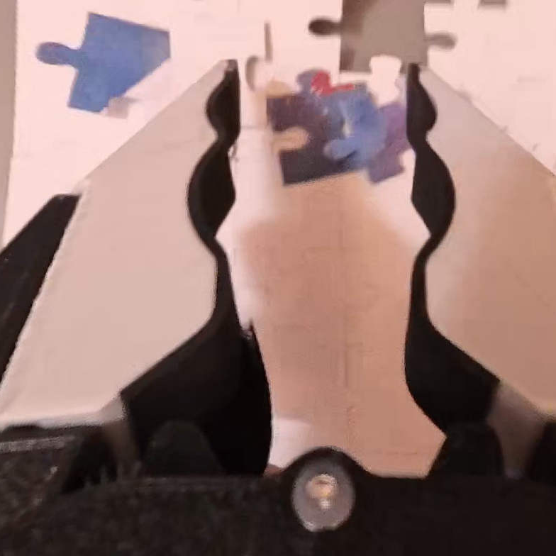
Query: Is point (512, 410) further away from the camera than the white puzzle located at (314, 254)?
Result: No.
Query: Need the farther of point (507, 208) and point (108, 2) from the camera.
Result: Point (108, 2).
Query: How far into the scene is point (301, 96), counting from the camera?
Result: Approx. 6.8 in.
Query: Need to know the nearer one: point (462, 3) or point (162, 507).
Result: Point (162, 507).
Query: Need depth of point (245, 271) from the camera.
Result: Approx. 6.8 in.
Query: How far are point (245, 271) and the white puzzle located at (314, 254) from each other?
Result: Approx. 0.8 in.
Query: Kindly provide the distance between point (108, 2) and point (507, 208).
Result: Approx. 5.7 in.
